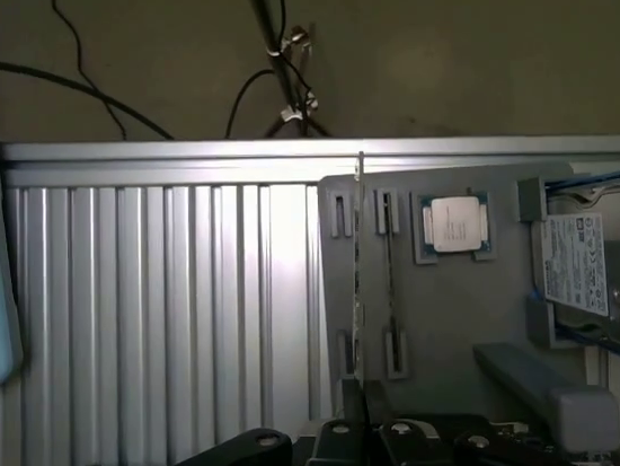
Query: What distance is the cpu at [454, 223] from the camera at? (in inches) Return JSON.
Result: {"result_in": 13.3}
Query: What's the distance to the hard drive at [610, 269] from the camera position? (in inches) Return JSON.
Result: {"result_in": 9.6}
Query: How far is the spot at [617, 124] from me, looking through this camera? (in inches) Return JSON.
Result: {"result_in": 45.4}
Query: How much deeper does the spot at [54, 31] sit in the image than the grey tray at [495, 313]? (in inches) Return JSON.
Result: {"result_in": 34.8}
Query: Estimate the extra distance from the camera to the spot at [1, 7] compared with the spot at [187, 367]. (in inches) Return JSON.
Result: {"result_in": 34.3}
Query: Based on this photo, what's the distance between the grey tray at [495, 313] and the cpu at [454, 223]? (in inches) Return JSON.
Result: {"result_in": 3.2}
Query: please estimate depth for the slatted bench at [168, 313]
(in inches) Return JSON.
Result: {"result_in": 14.7}
